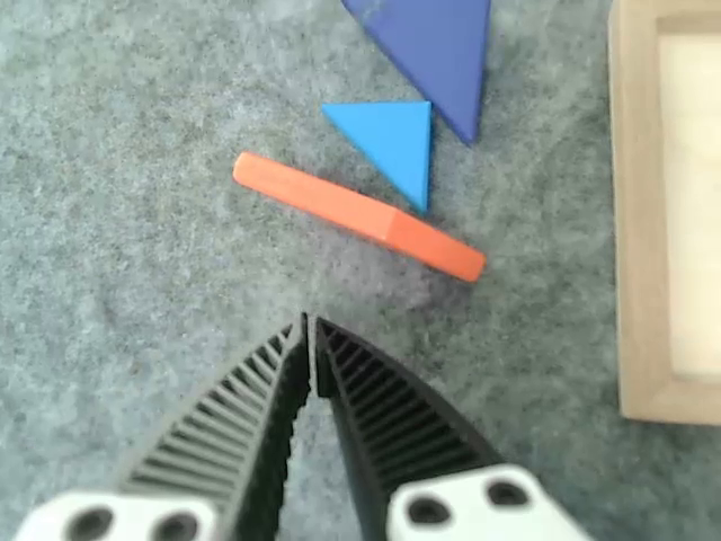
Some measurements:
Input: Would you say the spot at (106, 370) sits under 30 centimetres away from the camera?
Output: Yes
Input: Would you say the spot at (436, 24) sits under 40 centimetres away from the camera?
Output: Yes
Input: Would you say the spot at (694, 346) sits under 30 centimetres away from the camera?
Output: Yes
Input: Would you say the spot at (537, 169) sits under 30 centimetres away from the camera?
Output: Yes
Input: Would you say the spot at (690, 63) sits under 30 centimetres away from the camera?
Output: Yes
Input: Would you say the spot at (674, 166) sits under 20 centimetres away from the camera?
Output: Yes
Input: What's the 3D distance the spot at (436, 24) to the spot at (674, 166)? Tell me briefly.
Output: approx 8.8 centimetres
